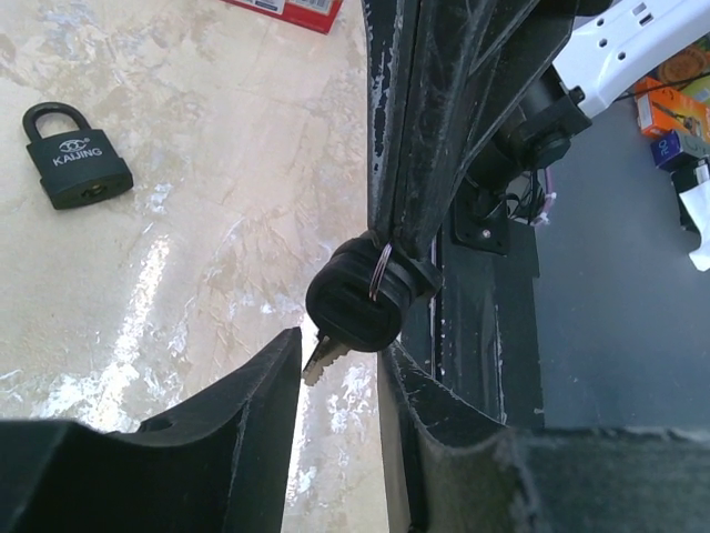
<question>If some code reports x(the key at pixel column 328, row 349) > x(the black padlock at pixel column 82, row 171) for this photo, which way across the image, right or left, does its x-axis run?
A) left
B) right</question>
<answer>B) right</answer>
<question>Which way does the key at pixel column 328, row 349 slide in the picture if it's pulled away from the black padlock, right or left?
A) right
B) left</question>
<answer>A) right</answer>
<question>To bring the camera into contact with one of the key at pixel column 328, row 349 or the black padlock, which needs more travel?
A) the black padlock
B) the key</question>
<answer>A) the black padlock</answer>
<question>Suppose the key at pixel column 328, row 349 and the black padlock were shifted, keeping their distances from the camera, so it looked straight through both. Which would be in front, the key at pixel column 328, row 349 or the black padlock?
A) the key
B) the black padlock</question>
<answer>A) the key</answer>
